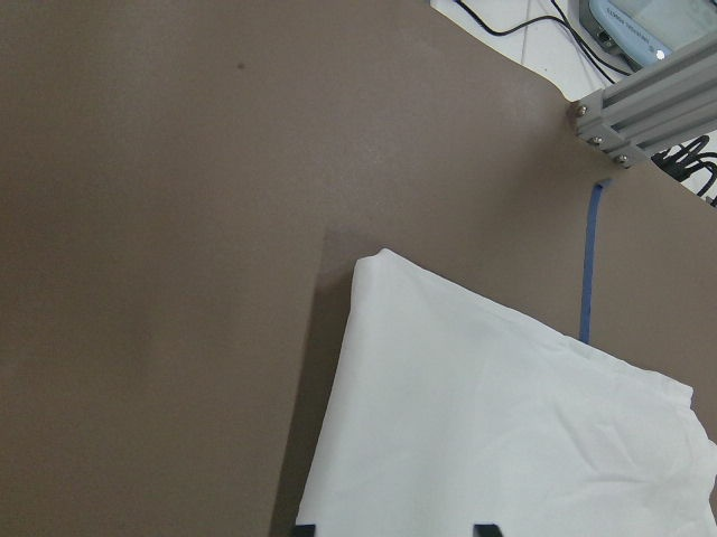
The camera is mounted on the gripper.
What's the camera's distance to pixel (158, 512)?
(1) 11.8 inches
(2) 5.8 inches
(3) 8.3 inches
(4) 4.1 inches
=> 3
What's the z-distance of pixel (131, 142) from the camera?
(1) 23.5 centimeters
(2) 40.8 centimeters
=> 1
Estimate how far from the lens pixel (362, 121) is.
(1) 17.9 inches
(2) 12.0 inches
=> 2
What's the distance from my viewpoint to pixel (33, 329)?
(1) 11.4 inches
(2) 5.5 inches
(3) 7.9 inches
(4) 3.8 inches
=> 3
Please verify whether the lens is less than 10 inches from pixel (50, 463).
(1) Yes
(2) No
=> 1
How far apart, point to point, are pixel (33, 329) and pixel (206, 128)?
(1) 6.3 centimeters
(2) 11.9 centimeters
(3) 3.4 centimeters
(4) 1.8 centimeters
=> 2
